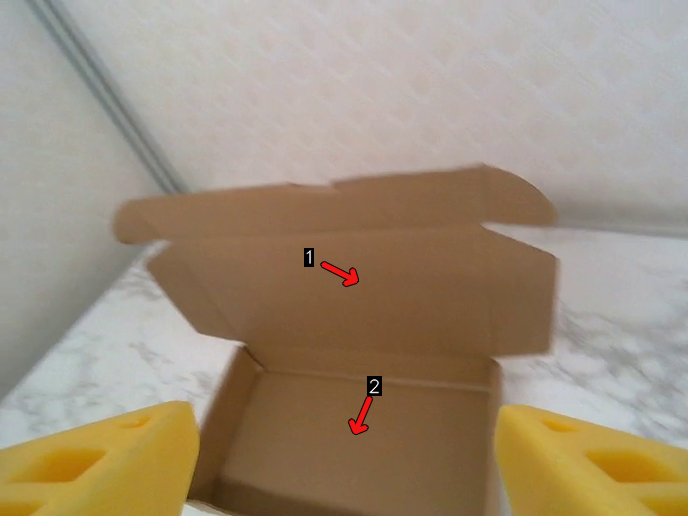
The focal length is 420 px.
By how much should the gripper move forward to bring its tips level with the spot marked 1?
approximately 23.7cm

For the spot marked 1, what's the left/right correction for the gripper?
right: 0.6cm

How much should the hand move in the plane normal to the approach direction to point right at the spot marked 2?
right: 0.8cm; down: 26.0cm

